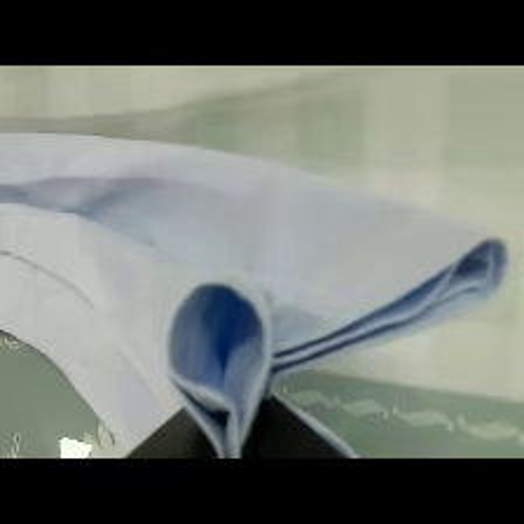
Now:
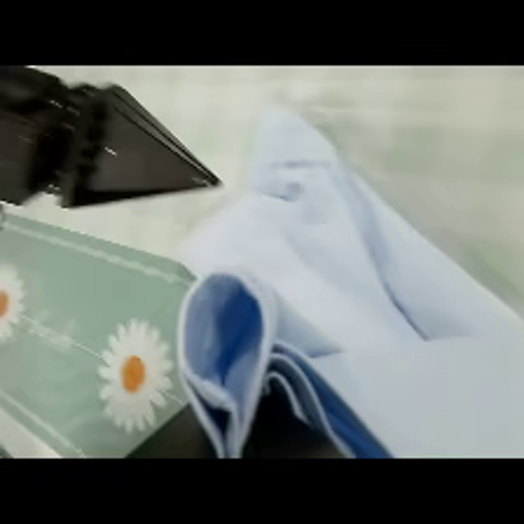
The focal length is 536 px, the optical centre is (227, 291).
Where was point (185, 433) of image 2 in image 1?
on the gripper
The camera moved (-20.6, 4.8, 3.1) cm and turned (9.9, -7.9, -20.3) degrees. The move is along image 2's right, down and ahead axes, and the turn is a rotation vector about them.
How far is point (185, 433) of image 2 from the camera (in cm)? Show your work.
In image 1: it moves with the camera, so can't triangulate
Depth by eye: about 14.4 cm
